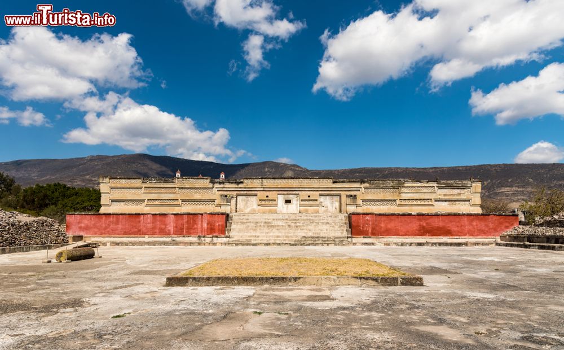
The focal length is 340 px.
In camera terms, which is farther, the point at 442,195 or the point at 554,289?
the point at 442,195

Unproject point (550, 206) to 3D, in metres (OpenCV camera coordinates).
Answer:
(22.93, 2.67, 29.05)

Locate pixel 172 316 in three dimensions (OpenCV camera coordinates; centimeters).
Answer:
(-170, 220, 529)

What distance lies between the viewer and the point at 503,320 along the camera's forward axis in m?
5.01

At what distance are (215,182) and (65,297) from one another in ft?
73.8

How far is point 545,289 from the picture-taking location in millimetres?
7141

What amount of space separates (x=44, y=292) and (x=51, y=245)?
1261 centimetres

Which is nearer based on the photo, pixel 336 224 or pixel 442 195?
pixel 336 224

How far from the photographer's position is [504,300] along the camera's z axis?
6.25m

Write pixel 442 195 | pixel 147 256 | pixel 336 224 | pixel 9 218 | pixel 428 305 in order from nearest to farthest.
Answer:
pixel 428 305 < pixel 147 256 < pixel 9 218 < pixel 336 224 < pixel 442 195

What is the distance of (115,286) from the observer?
25.4 feet

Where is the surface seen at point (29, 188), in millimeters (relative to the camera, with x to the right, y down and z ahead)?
(-30302, 1591, 40875)

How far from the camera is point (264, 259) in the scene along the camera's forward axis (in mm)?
11211

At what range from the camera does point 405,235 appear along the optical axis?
21.5 m

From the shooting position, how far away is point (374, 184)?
94.0 feet

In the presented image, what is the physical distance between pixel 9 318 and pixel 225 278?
12.6 feet

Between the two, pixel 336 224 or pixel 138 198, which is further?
pixel 138 198

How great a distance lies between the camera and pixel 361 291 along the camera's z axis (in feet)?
23.1

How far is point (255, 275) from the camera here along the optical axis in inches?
311

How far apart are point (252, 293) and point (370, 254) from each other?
29.1ft

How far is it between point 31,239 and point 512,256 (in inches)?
866

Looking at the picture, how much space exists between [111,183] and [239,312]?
26753 mm

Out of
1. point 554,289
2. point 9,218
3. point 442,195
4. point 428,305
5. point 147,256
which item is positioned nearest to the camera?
point 428,305
